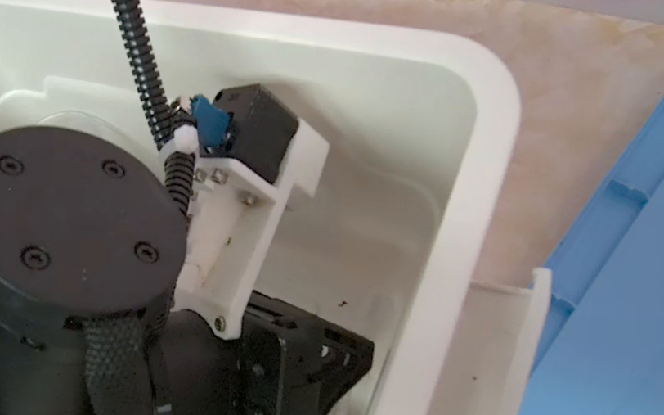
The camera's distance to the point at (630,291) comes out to 0.35 meters.
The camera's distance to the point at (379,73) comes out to 0.23 meters.
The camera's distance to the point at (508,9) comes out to 0.46 meters.
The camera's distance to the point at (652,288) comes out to 0.35 meters.
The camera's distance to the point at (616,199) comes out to 0.37 meters.
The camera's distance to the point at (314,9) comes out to 0.48 meters.
